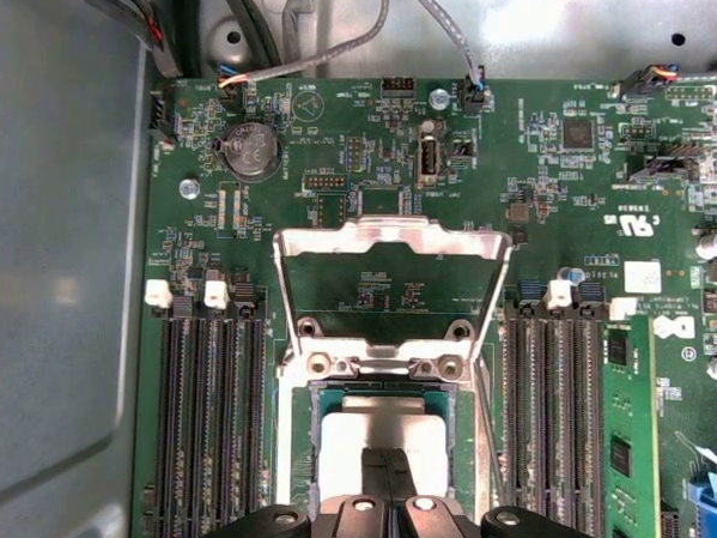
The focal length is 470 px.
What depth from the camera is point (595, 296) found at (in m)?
0.154

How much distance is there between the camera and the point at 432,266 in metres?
0.174

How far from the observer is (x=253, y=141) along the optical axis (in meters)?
0.174

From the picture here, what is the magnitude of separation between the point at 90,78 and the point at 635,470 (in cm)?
20.8

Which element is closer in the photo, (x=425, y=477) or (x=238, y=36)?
(x=425, y=477)

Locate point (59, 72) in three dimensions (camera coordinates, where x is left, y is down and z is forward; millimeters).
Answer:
(85, -56, 132)

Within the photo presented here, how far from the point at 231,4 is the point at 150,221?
99 millimetres

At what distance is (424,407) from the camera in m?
0.165

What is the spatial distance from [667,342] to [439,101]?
0.397 feet

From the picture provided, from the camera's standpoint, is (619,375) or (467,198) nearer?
(619,375)

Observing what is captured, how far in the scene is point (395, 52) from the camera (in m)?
0.197

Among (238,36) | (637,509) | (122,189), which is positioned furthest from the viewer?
(238,36)

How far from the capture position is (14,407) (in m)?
0.117

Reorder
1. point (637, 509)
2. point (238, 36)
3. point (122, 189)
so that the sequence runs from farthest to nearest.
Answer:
point (238, 36) > point (122, 189) > point (637, 509)

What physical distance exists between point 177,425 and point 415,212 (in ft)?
0.382

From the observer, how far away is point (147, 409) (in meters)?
0.171

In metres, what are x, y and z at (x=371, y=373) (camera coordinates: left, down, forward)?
(-0.005, 0.036, 0.166)

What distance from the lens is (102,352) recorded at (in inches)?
6.14

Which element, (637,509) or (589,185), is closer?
(637,509)

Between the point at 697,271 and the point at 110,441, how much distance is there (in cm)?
21.7

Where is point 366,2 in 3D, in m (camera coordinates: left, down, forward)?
(-0.004, -0.113, 0.200)

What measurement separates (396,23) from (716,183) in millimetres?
139

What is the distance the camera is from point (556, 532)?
0.304ft
